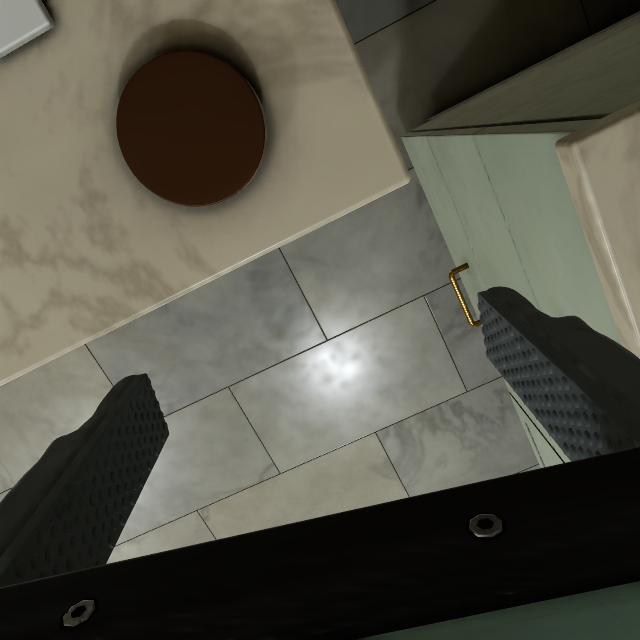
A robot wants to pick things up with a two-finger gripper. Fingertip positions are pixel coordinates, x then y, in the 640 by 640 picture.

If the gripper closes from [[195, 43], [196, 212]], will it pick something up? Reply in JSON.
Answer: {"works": true}

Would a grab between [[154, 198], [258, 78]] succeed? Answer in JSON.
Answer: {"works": true}

